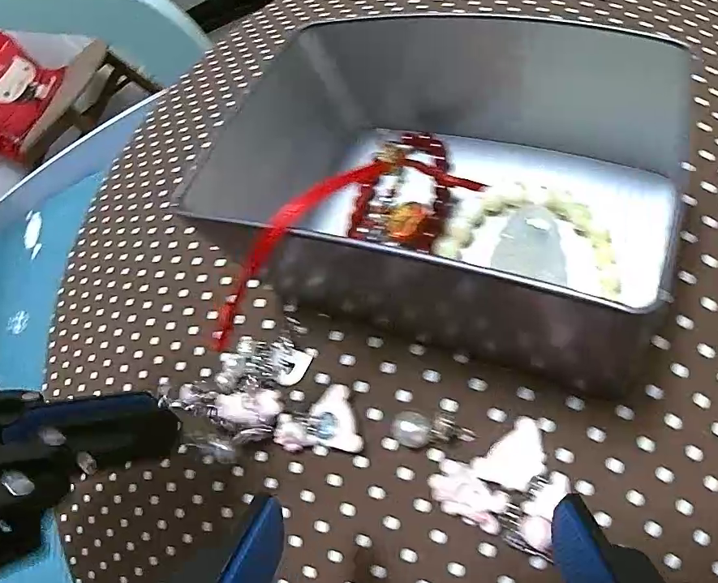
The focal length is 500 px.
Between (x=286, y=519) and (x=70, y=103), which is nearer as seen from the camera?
(x=286, y=519)

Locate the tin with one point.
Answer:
(653, 324)

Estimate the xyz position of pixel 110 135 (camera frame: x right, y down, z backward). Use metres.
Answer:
(-0.426, -0.282, -0.761)

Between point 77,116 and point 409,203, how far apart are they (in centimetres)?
150.8

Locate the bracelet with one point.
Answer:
[246, 406]

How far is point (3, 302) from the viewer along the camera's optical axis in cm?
87.0

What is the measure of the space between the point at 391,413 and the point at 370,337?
1.22 inches

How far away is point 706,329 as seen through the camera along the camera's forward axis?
139 mm

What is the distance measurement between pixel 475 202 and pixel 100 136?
79.5cm

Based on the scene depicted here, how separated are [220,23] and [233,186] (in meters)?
2.257

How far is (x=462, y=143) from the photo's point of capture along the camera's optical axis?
0.686 feet

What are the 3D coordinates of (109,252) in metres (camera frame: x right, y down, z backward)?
(-0.160, -0.030, -0.295)

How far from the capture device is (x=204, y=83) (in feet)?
1.126

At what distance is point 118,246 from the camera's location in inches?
11.55

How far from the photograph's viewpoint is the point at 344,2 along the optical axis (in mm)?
321

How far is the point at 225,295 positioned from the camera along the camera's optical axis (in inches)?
9.10

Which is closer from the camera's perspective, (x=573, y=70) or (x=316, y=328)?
(x=573, y=70)

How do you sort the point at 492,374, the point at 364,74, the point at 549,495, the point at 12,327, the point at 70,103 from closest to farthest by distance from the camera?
the point at 549,495 < the point at 492,374 < the point at 364,74 < the point at 12,327 < the point at 70,103

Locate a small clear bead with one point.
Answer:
(412, 426)

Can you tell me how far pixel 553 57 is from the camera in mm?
149
